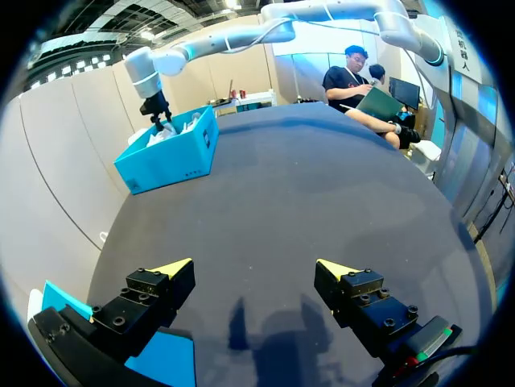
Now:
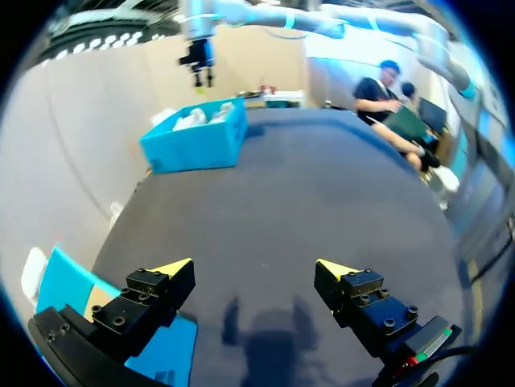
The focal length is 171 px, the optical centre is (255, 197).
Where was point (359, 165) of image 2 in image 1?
[336, 153]
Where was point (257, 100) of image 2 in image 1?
[229, 106]
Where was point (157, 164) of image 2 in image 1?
[134, 183]
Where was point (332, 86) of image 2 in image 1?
[301, 81]
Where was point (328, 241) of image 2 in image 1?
[315, 234]
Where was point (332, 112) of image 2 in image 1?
[304, 106]
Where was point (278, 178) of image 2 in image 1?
[254, 179]
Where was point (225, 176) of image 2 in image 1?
[202, 185]
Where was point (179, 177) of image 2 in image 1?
[157, 194]
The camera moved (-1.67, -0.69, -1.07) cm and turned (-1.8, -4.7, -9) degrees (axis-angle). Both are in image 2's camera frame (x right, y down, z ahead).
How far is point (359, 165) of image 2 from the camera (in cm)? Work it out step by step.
In image 1: (336, 153)
Lens distortion: too large to triangulate
Estimated depth ~ 44.7 cm
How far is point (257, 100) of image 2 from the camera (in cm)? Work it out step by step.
In image 1: (229, 106)
Lens distortion: too large to triangulate
Estimated depth ~ 159.0 cm
